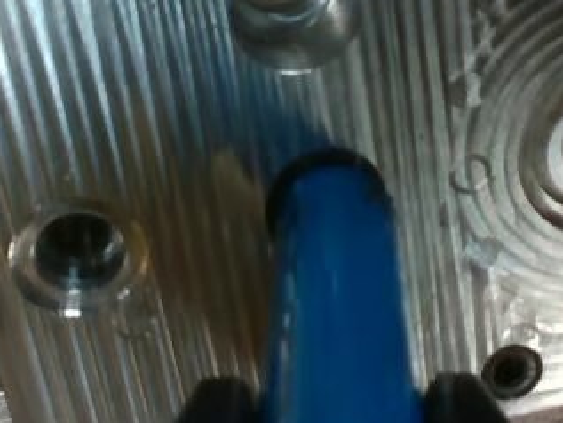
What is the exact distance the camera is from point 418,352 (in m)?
0.173

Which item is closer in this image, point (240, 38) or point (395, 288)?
point (395, 288)

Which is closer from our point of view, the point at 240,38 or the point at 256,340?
the point at 240,38

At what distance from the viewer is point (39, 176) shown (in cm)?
14.8

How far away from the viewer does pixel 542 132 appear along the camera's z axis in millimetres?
159

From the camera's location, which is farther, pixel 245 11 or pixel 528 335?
pixel 528 335

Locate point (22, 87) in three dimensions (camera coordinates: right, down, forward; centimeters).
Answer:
(-3.4, -1.6, 14.2)

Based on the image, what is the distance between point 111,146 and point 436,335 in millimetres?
61

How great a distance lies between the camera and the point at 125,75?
0.471 ft

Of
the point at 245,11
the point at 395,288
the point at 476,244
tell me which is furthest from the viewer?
the point at 476,244

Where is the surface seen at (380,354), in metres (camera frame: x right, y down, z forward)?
(0.009, 0.013, 0.103)

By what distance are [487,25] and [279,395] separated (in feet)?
0.237

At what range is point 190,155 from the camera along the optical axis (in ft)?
0.496

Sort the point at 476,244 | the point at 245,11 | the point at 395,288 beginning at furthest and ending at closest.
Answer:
1. the point at 476,244
2. the point at 245,11
3. the point at 395,288

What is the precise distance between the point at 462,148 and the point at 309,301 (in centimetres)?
5.4

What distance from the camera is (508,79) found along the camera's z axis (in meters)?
0.154

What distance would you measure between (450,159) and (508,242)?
0.059ft

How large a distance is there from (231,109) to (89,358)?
0.144 ft

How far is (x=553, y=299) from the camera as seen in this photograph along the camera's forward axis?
0.568ft

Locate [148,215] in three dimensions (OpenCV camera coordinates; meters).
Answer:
(-0.019, 0.001, 0.154)

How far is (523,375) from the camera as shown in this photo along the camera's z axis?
0.180m

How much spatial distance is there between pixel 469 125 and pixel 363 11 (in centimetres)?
2.4

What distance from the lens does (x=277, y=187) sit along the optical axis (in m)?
0.156
